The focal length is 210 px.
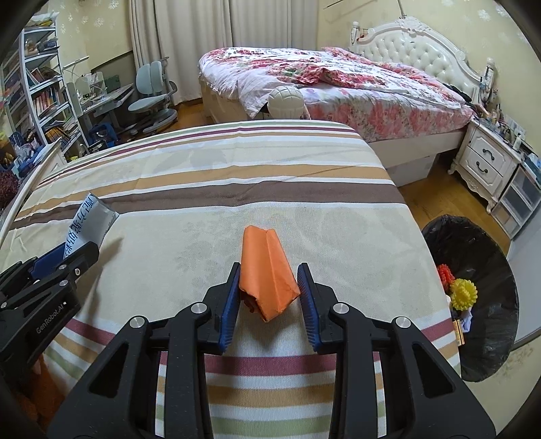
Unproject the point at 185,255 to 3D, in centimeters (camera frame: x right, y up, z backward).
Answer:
(-6.5, -2.9, -14.7)

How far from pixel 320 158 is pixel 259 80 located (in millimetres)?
427

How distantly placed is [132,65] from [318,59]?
2.254 metres

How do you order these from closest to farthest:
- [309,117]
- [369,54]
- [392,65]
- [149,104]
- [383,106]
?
1. [309,117]
2. [383,106]
3. [392,65]
4. [149,104]
5. [369,54]

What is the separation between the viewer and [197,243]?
154 mm

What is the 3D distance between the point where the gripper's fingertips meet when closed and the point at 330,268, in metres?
0.041

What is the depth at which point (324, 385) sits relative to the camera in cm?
8.6

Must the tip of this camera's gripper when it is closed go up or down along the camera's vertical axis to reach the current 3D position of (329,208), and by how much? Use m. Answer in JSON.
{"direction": "up", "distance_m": 0.045}

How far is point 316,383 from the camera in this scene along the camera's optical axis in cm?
8.8

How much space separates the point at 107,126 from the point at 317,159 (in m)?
2.011

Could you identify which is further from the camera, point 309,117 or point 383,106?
point 383,106

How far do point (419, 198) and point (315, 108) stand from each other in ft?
3.282

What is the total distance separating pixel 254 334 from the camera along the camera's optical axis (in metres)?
0.110

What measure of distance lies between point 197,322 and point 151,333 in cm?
2.0

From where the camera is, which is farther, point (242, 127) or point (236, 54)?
point (236, 54)

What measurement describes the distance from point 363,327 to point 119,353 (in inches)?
3.52

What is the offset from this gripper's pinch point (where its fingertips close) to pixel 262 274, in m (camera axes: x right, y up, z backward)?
(-0.005, 0.008, 0.026)

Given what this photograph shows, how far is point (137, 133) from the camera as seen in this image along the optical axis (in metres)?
1.815

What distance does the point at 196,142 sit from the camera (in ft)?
0.881

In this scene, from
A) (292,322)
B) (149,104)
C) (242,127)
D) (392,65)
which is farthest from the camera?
(149,104)

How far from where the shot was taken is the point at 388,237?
154mm

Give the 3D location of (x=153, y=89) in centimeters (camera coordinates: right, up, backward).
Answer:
(-129.7, 141.4, -170.0)

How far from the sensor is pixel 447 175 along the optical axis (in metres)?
1.241

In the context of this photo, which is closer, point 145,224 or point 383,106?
point 145,224

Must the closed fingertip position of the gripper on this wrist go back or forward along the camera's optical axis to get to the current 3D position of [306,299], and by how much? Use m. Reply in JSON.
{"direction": "back", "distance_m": 0.038}

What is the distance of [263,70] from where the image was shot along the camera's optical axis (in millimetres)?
521

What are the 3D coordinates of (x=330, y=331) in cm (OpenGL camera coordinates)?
(2.2, -4.3, -6.8)
